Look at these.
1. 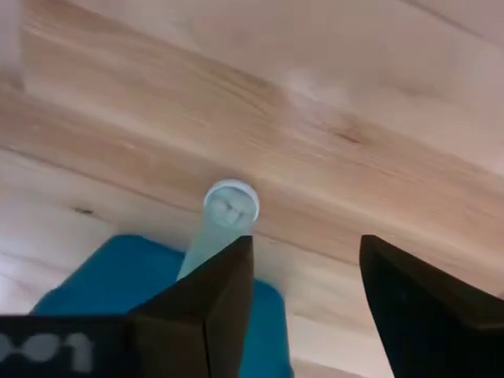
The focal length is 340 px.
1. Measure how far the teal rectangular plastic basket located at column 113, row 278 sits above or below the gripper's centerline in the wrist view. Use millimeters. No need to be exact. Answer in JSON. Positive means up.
{"up_mm": -36}
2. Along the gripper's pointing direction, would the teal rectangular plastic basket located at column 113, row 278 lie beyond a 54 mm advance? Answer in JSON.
{"answer": false}
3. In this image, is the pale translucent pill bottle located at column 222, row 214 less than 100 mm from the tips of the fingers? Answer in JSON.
{"answer": true}
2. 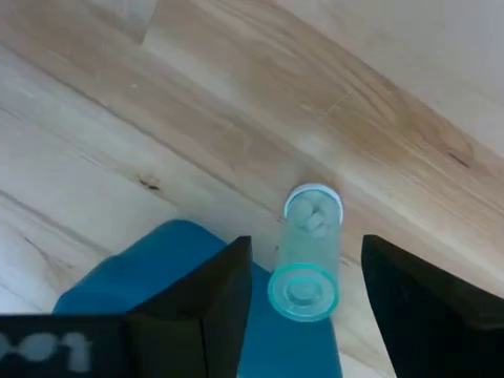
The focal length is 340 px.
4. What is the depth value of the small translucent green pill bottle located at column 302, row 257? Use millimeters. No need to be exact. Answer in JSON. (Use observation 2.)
{"answer_mm": 109}
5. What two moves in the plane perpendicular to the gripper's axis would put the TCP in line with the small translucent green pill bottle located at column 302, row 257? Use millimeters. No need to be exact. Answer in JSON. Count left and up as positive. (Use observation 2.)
{"left_mm": 3, "up_mm": -2}
